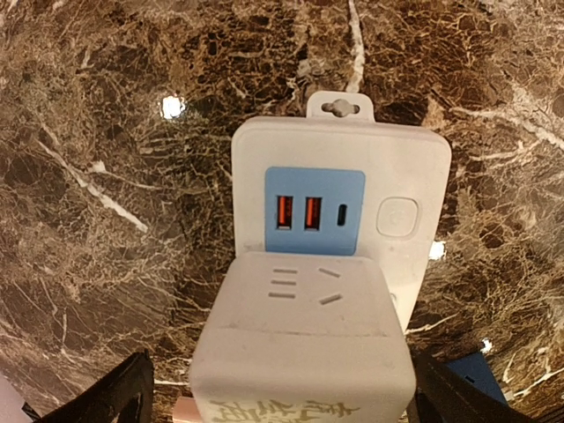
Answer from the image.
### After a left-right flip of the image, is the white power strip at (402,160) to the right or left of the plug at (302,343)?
Left

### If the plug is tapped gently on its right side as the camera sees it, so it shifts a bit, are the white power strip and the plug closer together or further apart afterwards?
Further apart

